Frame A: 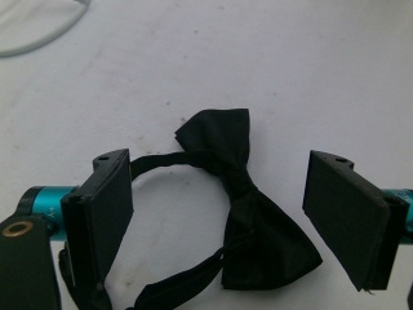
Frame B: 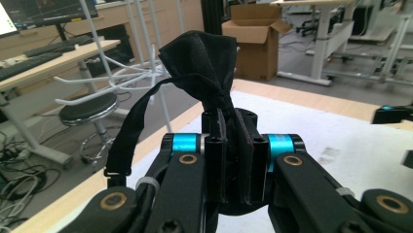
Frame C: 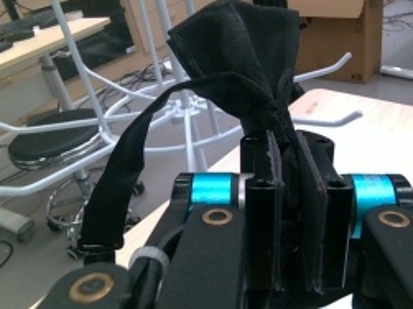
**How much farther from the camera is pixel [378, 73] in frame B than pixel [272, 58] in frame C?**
1.706 metres

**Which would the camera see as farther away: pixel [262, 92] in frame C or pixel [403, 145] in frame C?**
pixel [403, 145] in frame C

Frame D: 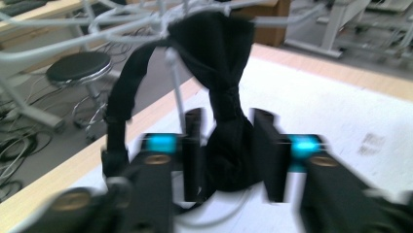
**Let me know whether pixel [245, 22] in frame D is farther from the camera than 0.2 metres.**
no

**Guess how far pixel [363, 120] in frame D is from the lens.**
approximately 0.340 metres

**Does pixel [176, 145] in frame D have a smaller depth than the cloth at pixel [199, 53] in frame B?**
yes

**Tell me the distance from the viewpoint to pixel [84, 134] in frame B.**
approximately 1.706 metres

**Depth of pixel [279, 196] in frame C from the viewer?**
approximately 0.081 metres

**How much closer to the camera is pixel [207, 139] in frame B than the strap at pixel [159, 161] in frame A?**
0.088 metres

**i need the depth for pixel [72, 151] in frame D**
approximately 1.205 metres

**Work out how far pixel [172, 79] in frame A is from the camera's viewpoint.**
approximately 0.203 metres

